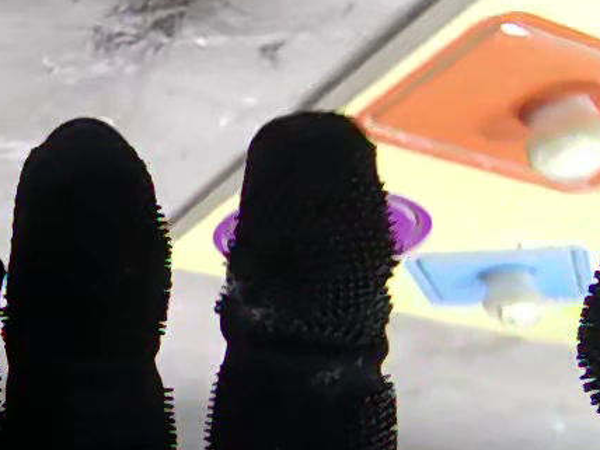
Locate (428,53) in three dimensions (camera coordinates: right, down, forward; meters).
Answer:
(0.019, -0.027, 0.135)

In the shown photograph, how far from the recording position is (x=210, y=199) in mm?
181

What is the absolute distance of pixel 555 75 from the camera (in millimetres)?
143

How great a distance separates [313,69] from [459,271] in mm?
94

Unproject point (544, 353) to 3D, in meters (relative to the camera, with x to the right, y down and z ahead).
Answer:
(0.083, 0.047, 0.315)

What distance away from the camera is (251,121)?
156mm

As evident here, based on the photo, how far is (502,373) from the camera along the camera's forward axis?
0.339 meters

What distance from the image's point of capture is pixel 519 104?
15.0 centimetres

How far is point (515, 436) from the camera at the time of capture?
0.458m

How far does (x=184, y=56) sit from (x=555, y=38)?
5.7cm

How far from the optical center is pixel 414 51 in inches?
5.27

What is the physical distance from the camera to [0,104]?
14.1 centimetres

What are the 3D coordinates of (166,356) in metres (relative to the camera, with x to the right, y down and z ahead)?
(-0.053, 0.053, 0.305)

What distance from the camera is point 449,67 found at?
0.139 m

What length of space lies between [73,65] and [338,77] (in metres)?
0.047
